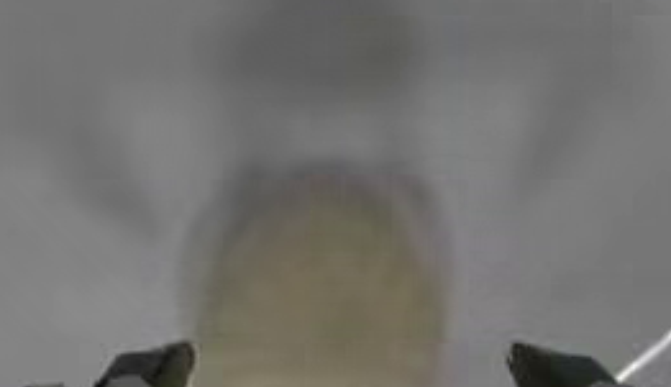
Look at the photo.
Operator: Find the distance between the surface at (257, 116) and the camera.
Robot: I'd estimate 27.4 cm.
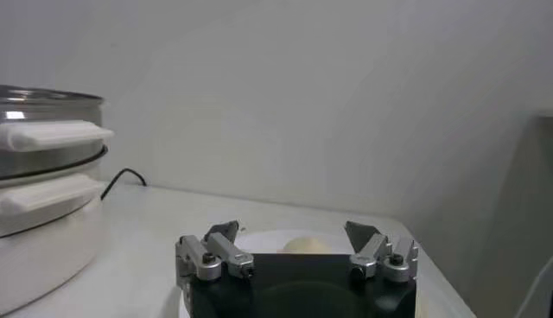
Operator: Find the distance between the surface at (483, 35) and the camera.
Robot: I'd estimate 54.5 cm.
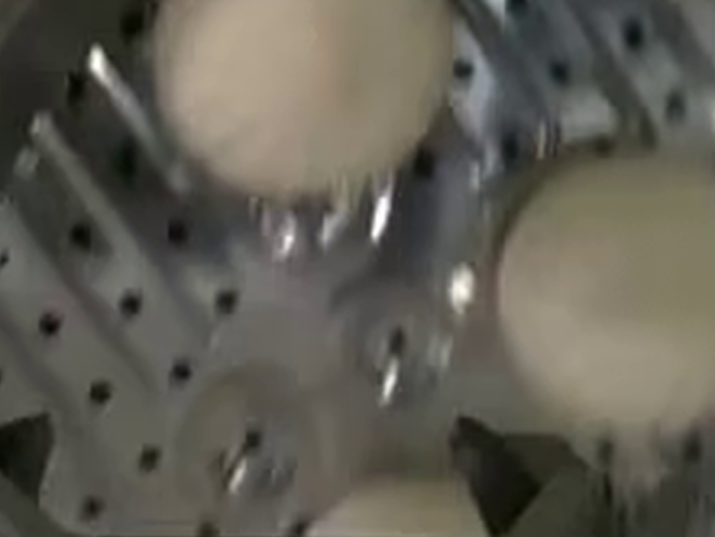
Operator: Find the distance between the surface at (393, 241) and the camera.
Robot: I'd estimate 30.6 cm.
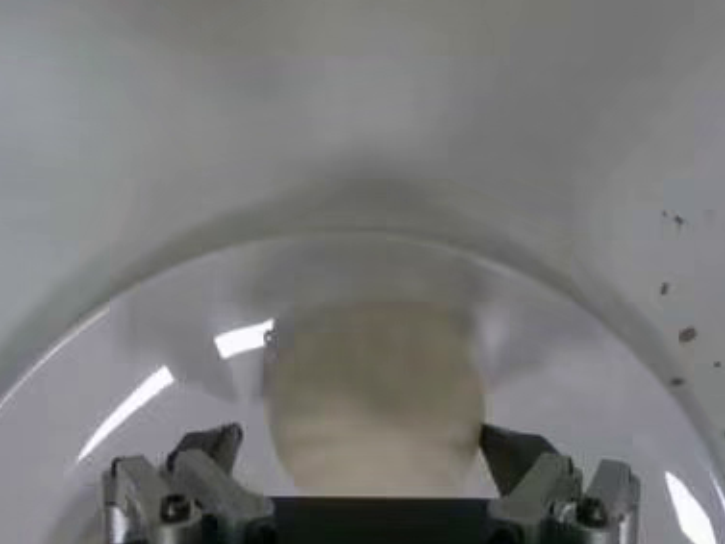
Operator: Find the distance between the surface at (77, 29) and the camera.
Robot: I'd estimate 25.6 cm.
